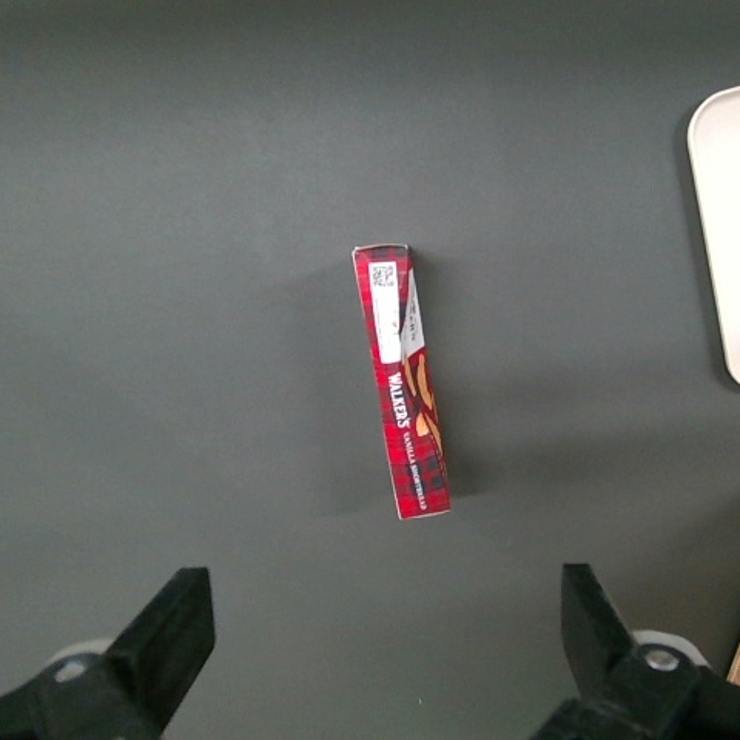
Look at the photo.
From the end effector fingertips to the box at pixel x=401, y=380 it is 278 millimetres.
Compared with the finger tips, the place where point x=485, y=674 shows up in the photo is lower.
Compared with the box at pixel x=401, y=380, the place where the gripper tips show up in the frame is lower.
